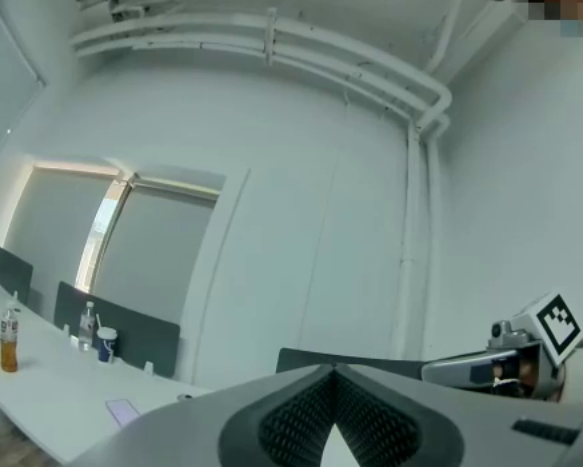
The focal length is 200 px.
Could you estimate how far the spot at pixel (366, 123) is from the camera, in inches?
56.3

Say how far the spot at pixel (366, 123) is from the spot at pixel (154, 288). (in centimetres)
180.0

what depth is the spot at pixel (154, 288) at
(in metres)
1.036

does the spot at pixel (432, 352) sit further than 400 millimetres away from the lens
yes

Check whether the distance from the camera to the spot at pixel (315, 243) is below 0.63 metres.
no

